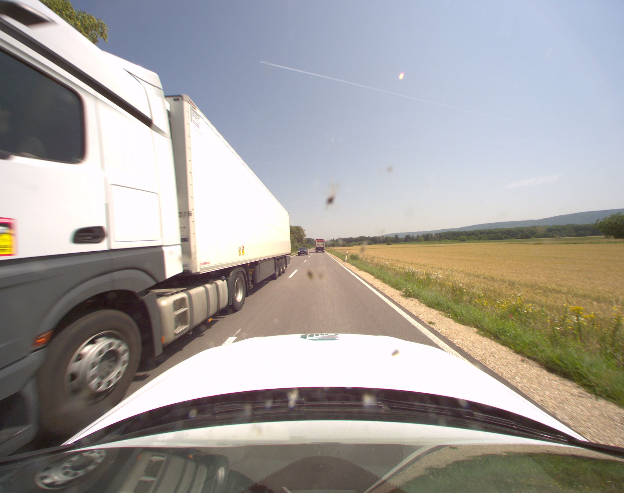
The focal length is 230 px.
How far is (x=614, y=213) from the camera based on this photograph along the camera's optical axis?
73.5 metres

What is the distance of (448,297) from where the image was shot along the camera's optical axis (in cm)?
716

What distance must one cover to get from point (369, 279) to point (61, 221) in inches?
409

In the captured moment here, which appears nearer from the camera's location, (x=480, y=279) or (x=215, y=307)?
(x=215, y=307)

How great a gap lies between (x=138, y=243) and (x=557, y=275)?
14.1 metres

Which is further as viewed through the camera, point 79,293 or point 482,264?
point 482,264

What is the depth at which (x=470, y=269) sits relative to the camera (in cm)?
1264

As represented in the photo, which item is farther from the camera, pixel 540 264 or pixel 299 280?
pixel 540 264

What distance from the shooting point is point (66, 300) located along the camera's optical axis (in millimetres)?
2081

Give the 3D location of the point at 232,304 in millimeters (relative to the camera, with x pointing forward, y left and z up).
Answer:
(5314, 1905, -1344)

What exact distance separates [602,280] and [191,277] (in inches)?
537

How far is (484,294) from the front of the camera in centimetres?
695

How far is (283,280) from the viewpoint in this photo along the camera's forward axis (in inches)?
432

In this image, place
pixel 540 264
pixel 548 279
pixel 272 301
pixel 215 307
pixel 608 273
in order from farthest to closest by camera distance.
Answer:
pixel 540 264
pixel 608 273
pixel 548 279
pixel 272 301
pixel 215 307

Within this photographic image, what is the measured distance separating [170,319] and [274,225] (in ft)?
26.0

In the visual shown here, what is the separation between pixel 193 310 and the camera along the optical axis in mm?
3884

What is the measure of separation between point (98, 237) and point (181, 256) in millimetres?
1361

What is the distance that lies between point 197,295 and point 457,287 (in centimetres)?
711

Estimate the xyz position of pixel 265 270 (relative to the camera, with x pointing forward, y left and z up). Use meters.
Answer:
(8.93, 1.93, -0.95)

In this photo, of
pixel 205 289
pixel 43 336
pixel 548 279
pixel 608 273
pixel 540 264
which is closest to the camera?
pixel 43 336

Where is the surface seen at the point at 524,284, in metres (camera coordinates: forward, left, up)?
(8.81, -7.84, -1.47)

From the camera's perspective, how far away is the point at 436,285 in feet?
26.8

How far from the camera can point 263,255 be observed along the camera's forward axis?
331 inches
